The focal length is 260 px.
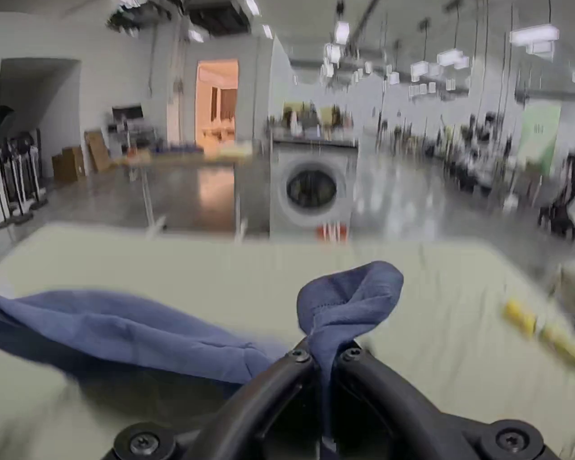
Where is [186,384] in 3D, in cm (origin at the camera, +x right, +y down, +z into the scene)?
(-18.4, 26.0, 37.4)

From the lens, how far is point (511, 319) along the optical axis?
0.446m

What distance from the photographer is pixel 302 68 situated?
634.0 centimetres

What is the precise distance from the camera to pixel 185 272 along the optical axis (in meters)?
0.681

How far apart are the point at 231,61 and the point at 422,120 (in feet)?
18.480

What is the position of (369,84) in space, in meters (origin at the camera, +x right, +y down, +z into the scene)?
(2.210, -4.188, 6.313)

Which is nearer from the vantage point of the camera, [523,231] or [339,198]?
[339,198]

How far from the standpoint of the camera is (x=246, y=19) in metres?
4.760

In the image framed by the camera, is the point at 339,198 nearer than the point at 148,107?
Yes

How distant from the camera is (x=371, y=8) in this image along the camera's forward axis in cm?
398.6

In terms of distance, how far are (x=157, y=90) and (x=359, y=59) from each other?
17.911ft

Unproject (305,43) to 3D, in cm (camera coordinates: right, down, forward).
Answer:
(28.4, -528.4, 601.8)

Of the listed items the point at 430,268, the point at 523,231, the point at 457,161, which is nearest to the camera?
the point at 430,268

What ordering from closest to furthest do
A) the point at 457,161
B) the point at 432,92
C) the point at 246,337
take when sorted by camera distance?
the point at 246,337 → the point at 457,161 → the point at 432,92

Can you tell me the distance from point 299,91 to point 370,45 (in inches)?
99.32

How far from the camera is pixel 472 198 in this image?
344.2 centimetres

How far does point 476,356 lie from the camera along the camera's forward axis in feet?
1.247

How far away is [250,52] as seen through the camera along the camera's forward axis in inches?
210.99

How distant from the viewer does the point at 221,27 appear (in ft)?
15.127

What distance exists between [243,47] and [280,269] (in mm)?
6608

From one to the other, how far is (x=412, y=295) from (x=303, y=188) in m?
1.302

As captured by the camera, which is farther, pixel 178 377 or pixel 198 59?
pixel 198 59

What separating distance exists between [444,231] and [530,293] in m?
2.049
